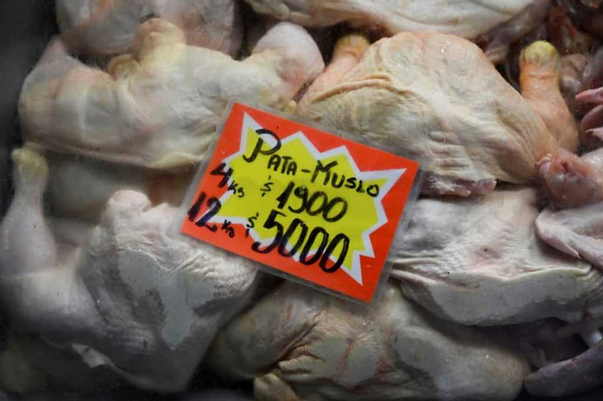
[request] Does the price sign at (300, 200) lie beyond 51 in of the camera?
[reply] No
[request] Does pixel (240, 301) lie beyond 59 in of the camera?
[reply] No
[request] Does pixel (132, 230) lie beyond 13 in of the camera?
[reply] Yes
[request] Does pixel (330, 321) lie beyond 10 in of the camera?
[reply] Yes
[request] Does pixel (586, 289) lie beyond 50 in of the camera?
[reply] No
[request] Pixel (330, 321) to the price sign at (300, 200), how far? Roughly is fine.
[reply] 10 cm
